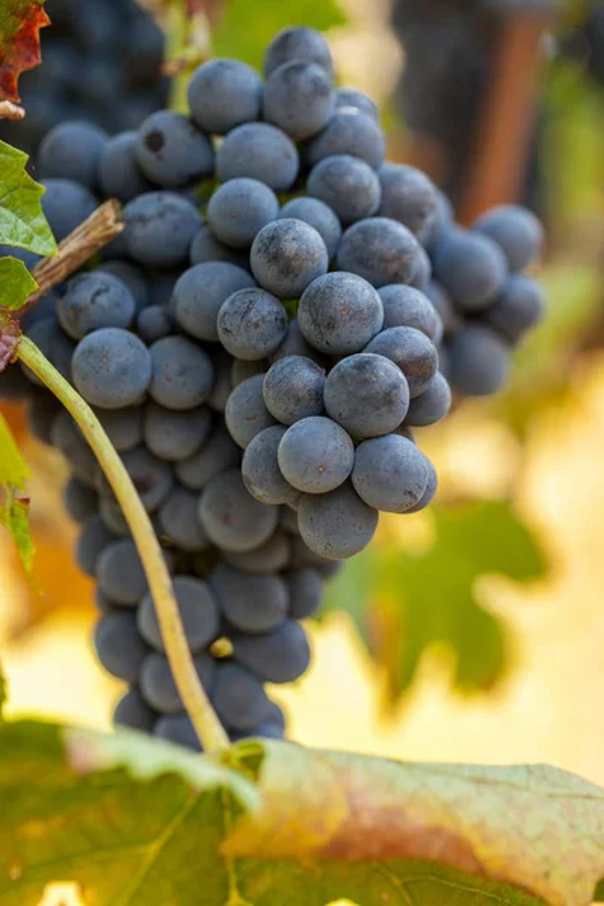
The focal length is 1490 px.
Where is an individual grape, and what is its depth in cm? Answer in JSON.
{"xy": [340, 313], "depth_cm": 23.8}
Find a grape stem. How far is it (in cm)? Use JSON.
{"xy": [144, 548], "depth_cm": 25.1}
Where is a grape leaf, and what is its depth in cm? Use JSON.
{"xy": [440, 594], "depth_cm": 54.4}
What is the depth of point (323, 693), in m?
0.682
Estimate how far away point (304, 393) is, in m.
0.239
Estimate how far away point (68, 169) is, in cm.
28.7
